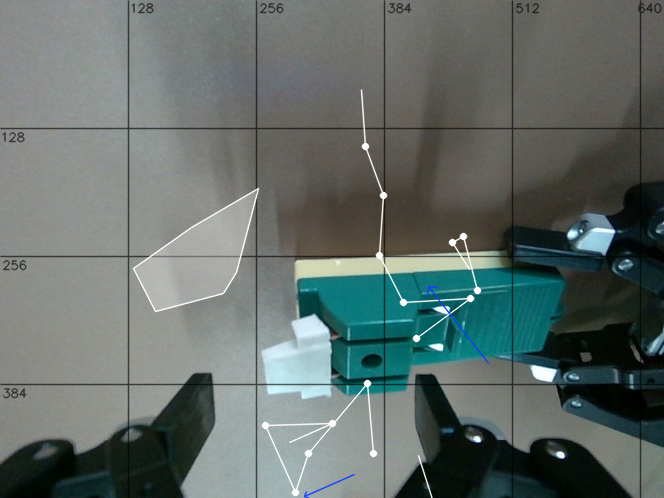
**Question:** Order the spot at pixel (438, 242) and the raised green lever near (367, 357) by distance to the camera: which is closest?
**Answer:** raised green lever near (367, 357)

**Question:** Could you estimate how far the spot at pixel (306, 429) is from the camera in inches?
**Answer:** 9.7

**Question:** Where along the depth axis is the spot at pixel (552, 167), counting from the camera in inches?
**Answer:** 6.9

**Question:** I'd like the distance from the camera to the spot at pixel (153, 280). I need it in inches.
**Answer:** 7.2

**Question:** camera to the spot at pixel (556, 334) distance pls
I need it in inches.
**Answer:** 8.2

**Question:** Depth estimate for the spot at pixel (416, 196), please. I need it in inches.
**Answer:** 6.9

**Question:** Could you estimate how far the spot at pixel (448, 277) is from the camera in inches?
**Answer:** 6.7

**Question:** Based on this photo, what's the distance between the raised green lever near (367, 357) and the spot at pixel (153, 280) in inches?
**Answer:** 4.0

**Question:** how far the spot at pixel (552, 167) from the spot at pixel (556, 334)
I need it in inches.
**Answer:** 3.5

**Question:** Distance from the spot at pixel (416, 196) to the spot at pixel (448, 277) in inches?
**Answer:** 1.5

